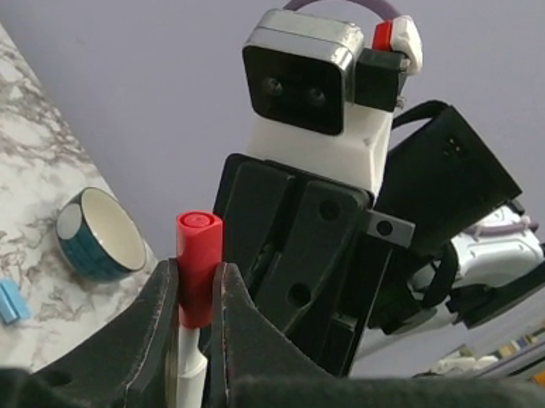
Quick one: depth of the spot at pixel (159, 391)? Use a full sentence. The spot at pixel (159, 391) sits 3.9 cm from the camera.
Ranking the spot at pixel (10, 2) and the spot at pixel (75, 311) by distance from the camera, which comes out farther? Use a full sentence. Given the spot at pixel (10, 2) and the spot at pixel (75, 311), the farther one from the lens is the spot at pixel (10, 2).
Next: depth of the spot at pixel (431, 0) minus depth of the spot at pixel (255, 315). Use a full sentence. From the viewpoint, the spot at pixel (431, 0) is farther than the spot at pixel (255, 315) by approximately 72.3 cm.
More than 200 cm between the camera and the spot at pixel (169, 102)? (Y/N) N
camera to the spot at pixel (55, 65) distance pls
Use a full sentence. The spot at pixel (55, 65) is at a depth of 87.2 cm.
